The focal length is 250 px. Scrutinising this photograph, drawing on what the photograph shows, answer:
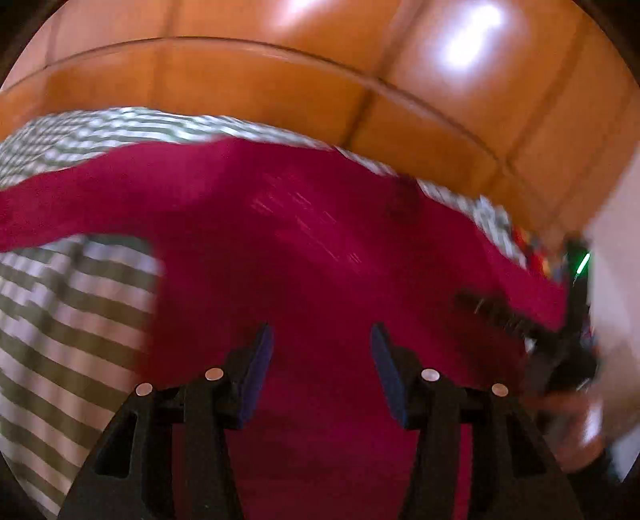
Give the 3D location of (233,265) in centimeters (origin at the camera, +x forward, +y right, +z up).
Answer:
(17.2, -6.3, 0.2)

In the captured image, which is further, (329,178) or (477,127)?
(477,127)

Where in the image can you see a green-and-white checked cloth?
(72,320)

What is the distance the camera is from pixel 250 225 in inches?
7.82

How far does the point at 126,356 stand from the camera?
106 millimetres

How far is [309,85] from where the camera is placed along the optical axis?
354 mm

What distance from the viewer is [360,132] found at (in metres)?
0.427

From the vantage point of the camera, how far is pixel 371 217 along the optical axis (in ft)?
0.839

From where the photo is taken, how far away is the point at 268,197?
221 mm

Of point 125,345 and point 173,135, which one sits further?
point 173,135

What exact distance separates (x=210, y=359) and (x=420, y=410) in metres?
0.117

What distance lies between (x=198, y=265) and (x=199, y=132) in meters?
0.234

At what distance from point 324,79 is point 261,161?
0.843 ft

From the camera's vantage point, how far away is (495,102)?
0.339 m

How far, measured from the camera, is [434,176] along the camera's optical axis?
0.501 metres

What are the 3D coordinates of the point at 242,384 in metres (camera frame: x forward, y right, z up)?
(0.072, -0.025, -0.039)

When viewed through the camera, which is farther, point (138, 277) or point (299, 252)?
point (299, 252)

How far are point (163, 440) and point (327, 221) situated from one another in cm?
20.9

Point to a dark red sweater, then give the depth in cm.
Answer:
(320, 240), 21.3 cm
